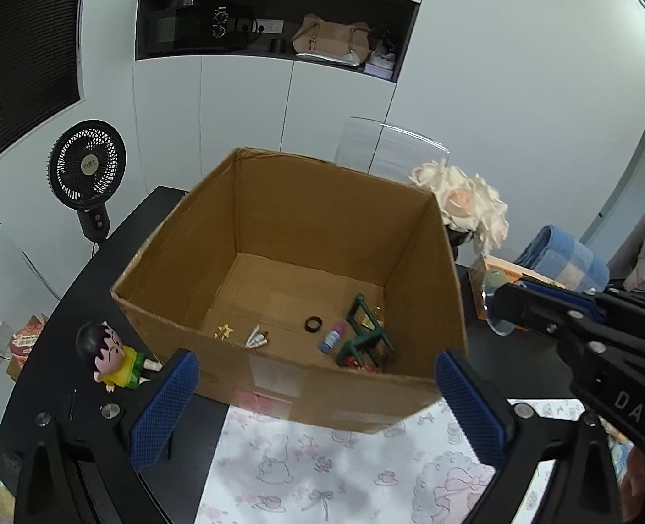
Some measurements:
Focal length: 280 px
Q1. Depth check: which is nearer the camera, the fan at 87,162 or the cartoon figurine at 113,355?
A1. It looks like the cartoon figurine is nearer.

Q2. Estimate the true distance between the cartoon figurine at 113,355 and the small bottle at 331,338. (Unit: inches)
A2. Around 12.0 in, point to point.

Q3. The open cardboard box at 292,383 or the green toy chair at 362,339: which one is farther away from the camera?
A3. The green toy chair is further.

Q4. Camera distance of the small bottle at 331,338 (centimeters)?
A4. The small bottle at 331,338 sits about 40.2 cm away.

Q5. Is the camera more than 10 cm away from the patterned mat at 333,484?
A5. yes

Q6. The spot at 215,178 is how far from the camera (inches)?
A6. The camera is 13.0 in from the spot at 215,178.

